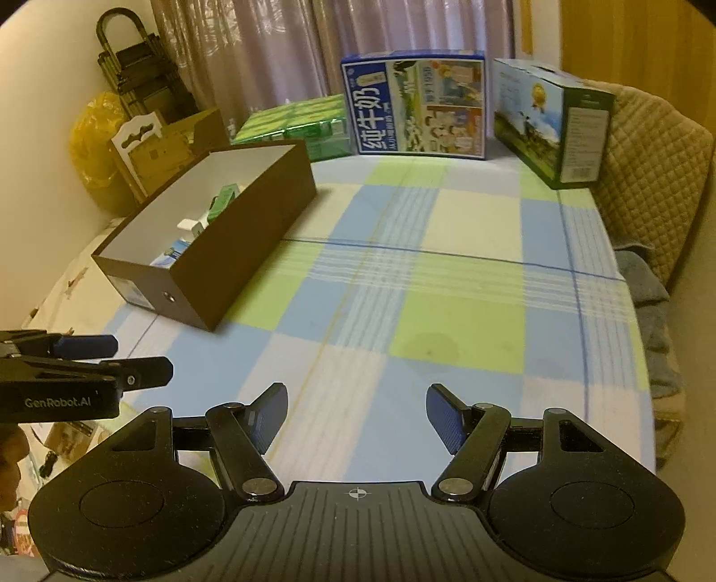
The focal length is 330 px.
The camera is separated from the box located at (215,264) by 15.9 in.
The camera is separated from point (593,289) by 14.3 in.
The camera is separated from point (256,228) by 18.4 in.
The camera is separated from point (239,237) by 17.2 in.
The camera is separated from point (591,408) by 10.6 in.
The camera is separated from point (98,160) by 43.9 in.
